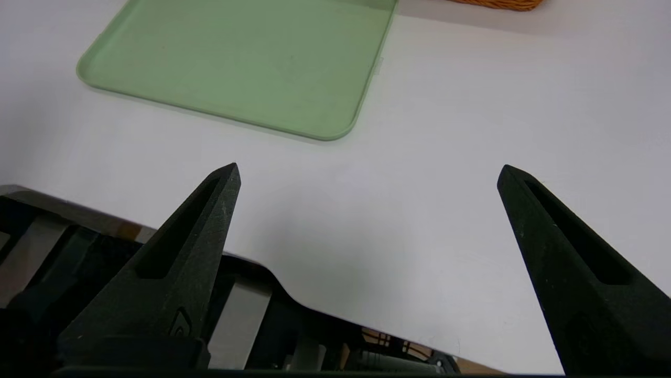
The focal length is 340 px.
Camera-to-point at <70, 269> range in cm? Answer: 45.2 centimeters.
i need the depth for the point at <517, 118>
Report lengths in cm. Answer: 37.8 centimeters.
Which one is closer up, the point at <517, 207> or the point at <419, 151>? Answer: The point at <517, 207>.
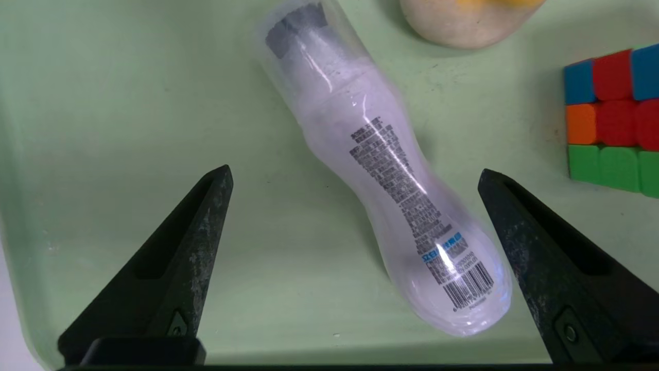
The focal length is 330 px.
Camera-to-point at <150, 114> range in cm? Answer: 15.9 centimeters.
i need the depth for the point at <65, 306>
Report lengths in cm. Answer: 17.5 centimeters.
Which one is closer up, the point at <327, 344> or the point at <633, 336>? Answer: The point at <633, 336>.
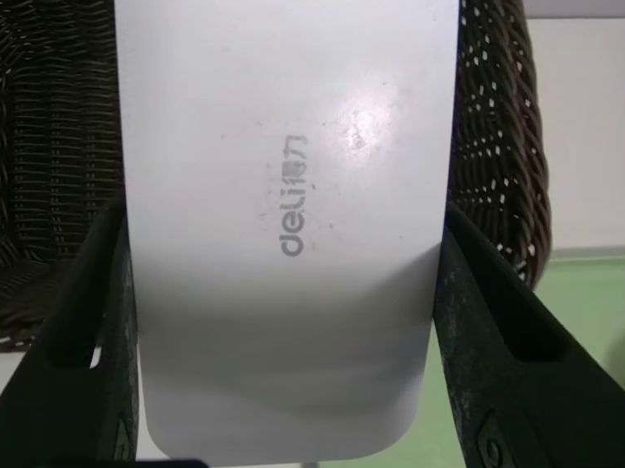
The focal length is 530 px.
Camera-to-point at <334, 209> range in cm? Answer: 11.2 centimeters.
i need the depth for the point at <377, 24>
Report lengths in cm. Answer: 10.4 centimeters.
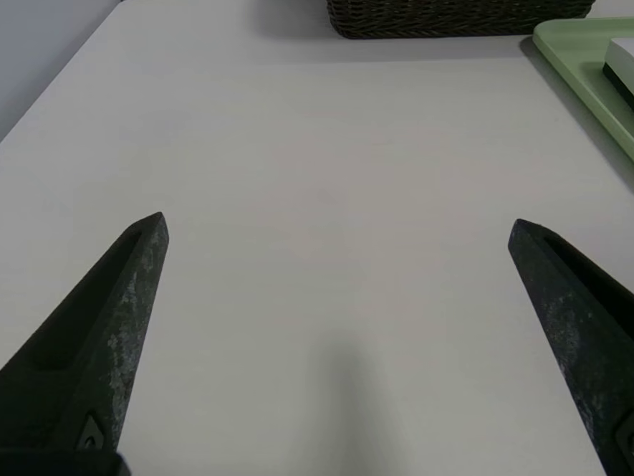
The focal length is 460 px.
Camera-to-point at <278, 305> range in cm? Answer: 21.7 centimeters.
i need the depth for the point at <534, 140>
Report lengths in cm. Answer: 30.8 centimeters.
